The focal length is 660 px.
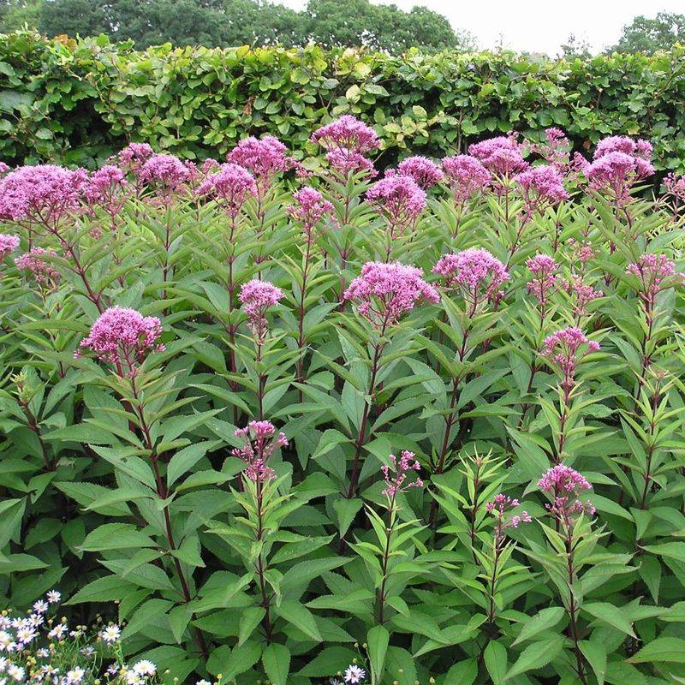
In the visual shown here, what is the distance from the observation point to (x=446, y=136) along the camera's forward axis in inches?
399

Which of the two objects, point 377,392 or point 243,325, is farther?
point 243,325

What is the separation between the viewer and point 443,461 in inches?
119

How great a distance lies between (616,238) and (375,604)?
7.75ft

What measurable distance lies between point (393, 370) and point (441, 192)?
242 inches

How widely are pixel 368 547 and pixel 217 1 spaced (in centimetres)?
8023

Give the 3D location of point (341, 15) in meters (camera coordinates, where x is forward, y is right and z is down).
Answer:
(58.09, -0.11, -28.69)

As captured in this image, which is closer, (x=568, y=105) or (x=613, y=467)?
(x=613, y=467)

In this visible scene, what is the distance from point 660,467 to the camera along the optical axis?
109 inches

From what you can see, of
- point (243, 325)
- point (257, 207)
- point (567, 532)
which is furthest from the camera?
point (257, 207)

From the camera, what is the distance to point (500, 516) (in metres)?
2.27

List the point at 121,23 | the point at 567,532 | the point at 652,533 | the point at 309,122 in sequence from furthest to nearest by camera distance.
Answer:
1. the point at 121,23
2. the point at 309,122
3. the point at 652,533
4. the point at 567,532

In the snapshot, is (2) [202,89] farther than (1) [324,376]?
Yes

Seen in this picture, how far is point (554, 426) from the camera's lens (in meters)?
2.57

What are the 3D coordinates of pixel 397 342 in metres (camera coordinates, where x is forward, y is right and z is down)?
(2.91, 0.24, 0.00)

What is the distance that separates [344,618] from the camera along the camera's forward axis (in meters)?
2.80

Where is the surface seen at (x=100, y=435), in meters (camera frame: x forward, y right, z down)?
(2.80, -1.02, 0.39)

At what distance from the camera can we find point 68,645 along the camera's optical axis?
9.61 feet

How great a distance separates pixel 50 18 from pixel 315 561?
74916 millimetres

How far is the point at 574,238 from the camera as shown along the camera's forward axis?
14.7 ft

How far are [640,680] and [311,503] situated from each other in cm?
158

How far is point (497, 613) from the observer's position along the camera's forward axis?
8.00ft

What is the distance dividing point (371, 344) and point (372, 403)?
1.13 feet
